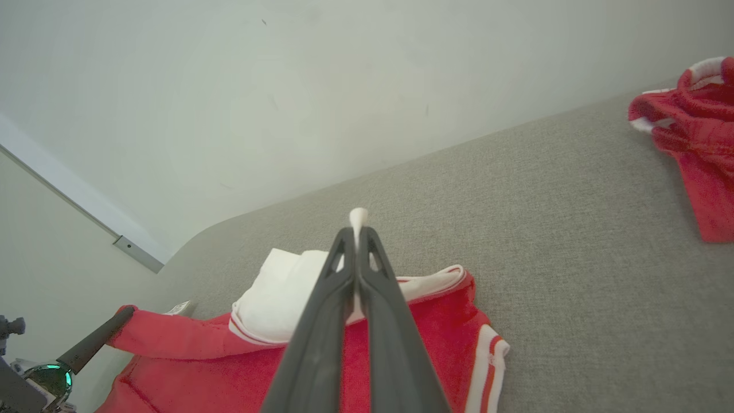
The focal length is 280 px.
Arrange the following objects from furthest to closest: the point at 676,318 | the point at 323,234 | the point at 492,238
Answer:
the point at 323,234 > the point at 492,238 > the point at 676,318

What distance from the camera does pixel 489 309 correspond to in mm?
160

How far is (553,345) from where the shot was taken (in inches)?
5.36

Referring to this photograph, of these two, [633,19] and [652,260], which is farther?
[633,19]

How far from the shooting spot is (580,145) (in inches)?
8.53

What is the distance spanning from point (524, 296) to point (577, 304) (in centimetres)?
2.5

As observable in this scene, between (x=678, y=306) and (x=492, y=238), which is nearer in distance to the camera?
(x=678, y=306)

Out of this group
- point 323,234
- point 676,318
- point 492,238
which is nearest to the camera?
point 676,318

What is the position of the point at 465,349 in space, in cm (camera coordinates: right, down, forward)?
(5.3, 7.6, 14.7)

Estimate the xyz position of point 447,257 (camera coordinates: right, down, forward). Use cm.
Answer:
(5.7, 3.6, 19.4)

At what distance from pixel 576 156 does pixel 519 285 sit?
0.120 m

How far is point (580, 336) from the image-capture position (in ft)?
0.438

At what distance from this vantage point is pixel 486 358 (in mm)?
140

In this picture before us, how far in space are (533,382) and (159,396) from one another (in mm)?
295

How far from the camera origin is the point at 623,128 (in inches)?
8.32

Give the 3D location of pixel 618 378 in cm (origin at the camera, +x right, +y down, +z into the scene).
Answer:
(11.1, 7.6, 11.7)

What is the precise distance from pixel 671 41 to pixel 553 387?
0.435m

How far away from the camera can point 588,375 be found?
0.123m

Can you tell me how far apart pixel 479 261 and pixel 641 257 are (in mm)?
83

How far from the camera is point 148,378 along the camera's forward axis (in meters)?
0.263

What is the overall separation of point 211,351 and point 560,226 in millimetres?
285

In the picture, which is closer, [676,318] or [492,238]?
[676,318]

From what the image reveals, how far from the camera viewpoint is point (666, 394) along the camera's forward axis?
106mm
